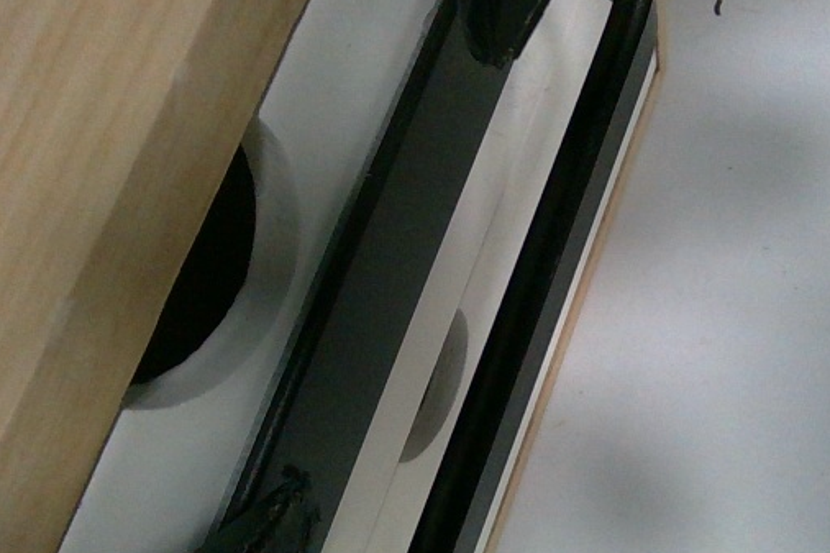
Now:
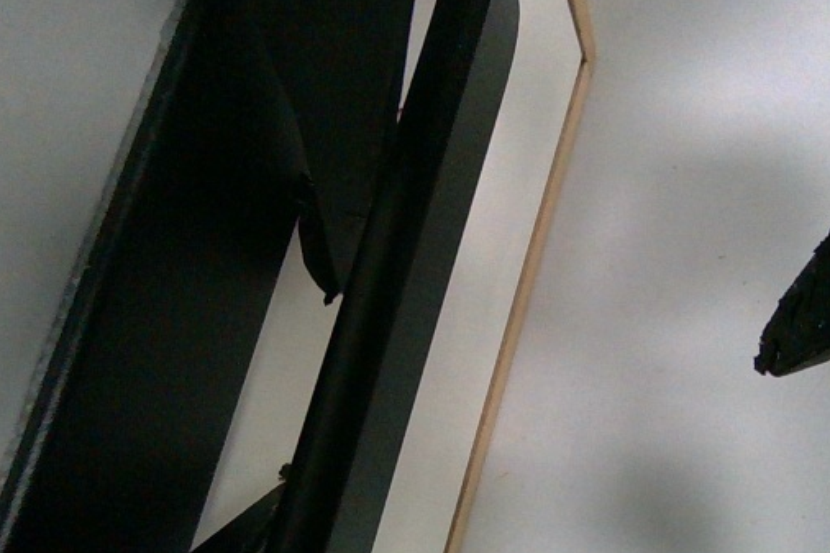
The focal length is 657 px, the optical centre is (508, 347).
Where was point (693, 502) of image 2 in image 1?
[727, 455]
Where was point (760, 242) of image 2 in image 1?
[801, 236]
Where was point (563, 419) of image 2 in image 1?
[617, 377]
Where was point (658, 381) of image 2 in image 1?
[703, 350]
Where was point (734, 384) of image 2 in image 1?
[769, 356]
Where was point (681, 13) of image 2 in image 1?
[745, 34]
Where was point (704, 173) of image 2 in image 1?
[756, 173]
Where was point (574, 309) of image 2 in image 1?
[633, 283]
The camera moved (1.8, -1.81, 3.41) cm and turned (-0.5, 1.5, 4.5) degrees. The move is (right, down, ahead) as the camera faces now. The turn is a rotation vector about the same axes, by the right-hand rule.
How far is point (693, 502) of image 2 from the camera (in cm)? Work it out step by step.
In image 1: (727, 455)
Lens distortion: small
Corrected for the turn = (727, 455) rotated by (0.5, -1.5, -4.5) degrees = (715, 432)
Disparity in y = 432 − 502 = -70 px
Pixels from centre = 432 − 347 = 85 px
Depth = (focal length × move down − pixels from centre × move ahead) / disparity = (657 × (-1.81) − 85 × 3.41) / (-70) = (-1189.17 − 289.85) / (-70) = -1479.02 / (-70) = 21.1 cm
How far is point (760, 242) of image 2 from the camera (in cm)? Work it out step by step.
In image 1: (801, 236)
Lens distortion: small
Corrected for the turn = (801, 236) rotated by (0.5, -1.5, -4.5) degrees = (771, 210)
Disparity in y = 210 − 242 = -32 px
Pixels from centre = 210 − 347 = -137 px
Depth = (focal length × move down − pixels from centre × move ahead) / disparity = (657 × (-1.81) − (-137) × 3.41) / (-32) = (-1189.17 − (-467.17)) / (-32) = -722 / (-32) = 22.6 cm
